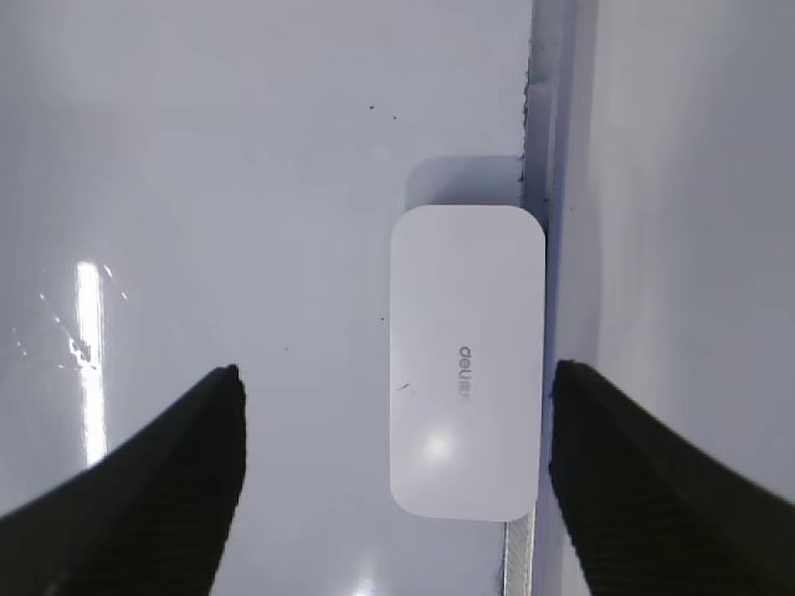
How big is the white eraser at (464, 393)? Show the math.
Real span ≈ 13.1 cm
Edges: (461, 518), (469, 207)
Apparent span = √((469 - 461)² + (518 - 207)²) = 311 px
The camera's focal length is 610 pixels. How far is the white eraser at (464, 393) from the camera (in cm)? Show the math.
Distance = focal length · real span / apparent span = 610 · 13.1 / 311 = 25.7 cm
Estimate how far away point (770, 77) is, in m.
0.255
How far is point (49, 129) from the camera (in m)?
0.282
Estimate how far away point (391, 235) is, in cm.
27.3
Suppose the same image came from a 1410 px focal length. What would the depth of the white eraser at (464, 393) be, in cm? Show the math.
Distance = focal length · real span / apparent span = 1410 · 13.1 / 311 = 59.4 cm
